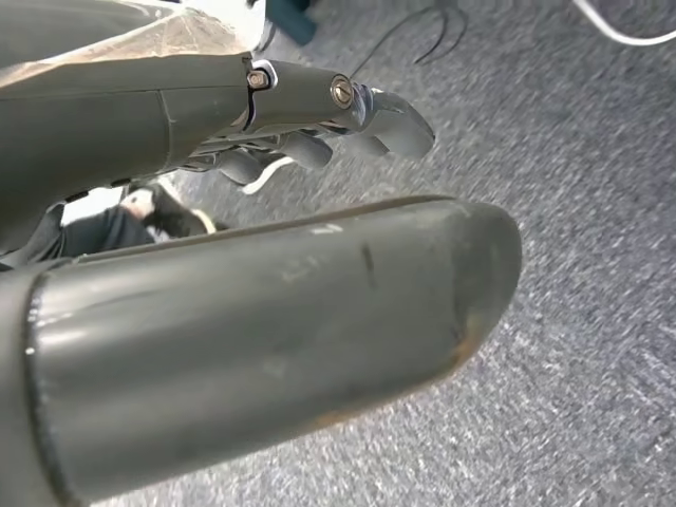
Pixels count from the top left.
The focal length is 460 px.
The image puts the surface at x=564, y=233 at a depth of 65.9 cm.
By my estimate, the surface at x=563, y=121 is 71.2 cm from the camera.
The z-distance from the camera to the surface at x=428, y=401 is 71.0 cm.
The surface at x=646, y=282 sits 58.2 cm from the camera.
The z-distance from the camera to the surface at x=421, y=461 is 69.0 cm.
